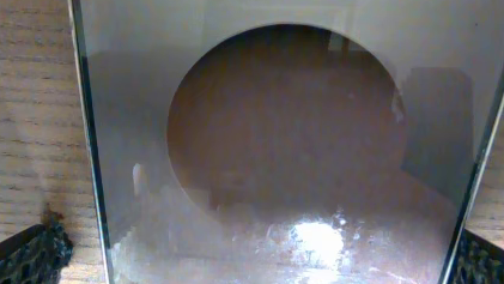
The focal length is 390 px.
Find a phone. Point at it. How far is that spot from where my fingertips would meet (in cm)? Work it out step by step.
Where the fingertips would meet: at (244, 249), depth ≈ 9.5 cm
Phone: at (299, 25), depth ≈ 7.2 cm
Forward = object depth - fingertip depth = 7.2 - 9.5 = -2.3 cm
Right of the fingertips ≈ 1.0 cm
Down from the fingertips ≈ -5.0 cm
Straight-line distance = √(forward² + right² + down²) = √((-2.3)² + 1.0² + (-5.0)²) = 5.6 cm
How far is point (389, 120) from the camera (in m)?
0.078
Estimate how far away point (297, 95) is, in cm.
7.6
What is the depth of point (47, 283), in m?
0.094
